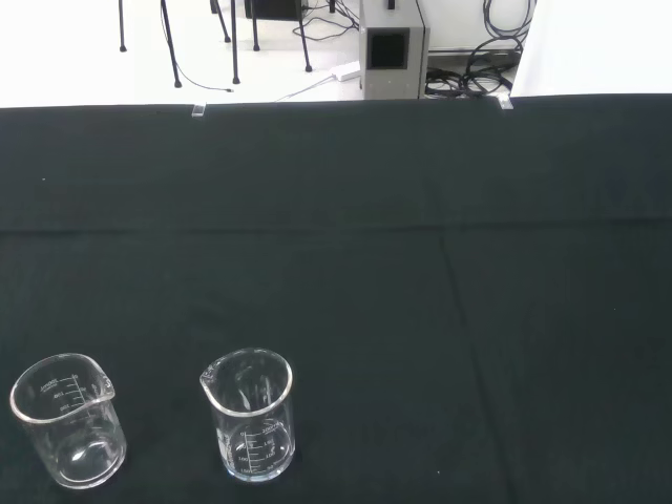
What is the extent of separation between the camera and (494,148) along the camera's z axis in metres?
0.945

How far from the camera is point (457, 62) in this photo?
2520 millimetres

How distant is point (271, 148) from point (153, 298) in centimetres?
33.0

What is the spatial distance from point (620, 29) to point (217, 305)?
4.079 ft

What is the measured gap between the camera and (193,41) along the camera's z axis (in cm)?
276.4

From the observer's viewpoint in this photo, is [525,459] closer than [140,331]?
Yes

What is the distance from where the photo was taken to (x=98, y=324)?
0.674m

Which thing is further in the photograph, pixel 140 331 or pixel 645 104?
pixel 645 104

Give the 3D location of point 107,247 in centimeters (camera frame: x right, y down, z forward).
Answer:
(-27.5, -0.7, 76.8)

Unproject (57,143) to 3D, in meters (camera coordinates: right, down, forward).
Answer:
(-0.412, -0.161, 0.948)

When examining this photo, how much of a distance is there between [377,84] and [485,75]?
539 mm

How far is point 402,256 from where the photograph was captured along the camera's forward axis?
75.8 cm

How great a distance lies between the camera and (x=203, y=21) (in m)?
2.923

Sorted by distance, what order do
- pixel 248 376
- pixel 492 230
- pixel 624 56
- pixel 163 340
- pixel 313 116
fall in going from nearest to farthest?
pixel 248 376, pixel 163 340, pixel 492 230, pixel 313 116, pixel 624 56

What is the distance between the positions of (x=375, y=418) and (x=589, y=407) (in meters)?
0.199

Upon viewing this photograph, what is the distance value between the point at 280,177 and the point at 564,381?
458 millimetres

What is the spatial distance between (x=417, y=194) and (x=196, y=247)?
296 mm

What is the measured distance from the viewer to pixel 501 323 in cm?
67.8

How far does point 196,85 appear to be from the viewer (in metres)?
2.458

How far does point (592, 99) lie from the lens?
3.482ft

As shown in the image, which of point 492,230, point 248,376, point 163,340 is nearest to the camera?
point 248,376

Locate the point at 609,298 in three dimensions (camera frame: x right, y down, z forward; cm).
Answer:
(29.6, 5.0, 70.9)
